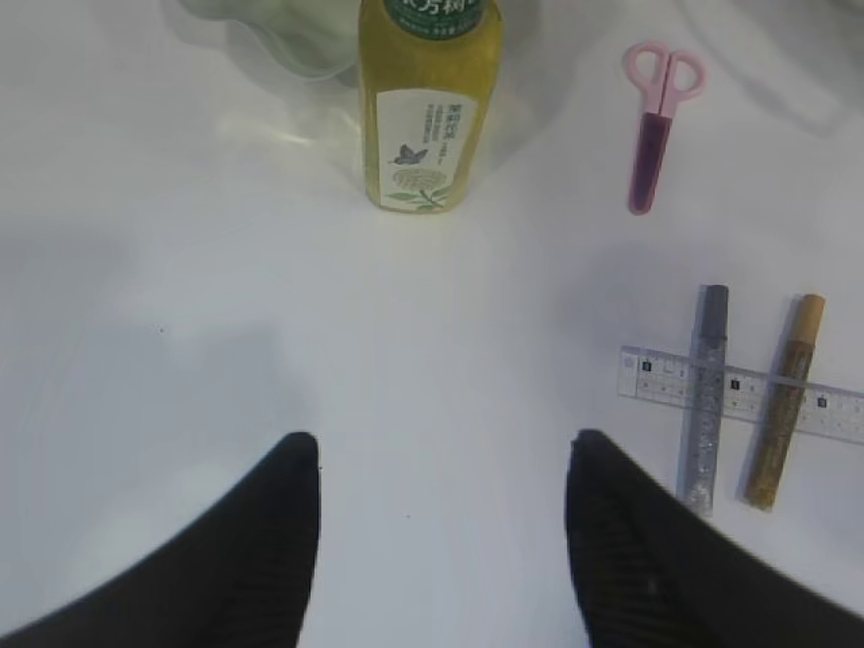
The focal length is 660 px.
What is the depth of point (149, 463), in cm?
34.4
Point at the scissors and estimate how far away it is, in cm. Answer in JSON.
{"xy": [662, 93], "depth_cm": 43.6}
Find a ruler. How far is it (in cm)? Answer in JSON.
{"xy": [655, 377], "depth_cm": 38.0}
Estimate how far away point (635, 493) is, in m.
0.094
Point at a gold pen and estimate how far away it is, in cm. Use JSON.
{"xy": [785, 405], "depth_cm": 37.3}
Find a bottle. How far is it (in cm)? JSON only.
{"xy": [429, 53], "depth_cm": 26.4}
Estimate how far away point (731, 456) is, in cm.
37.2
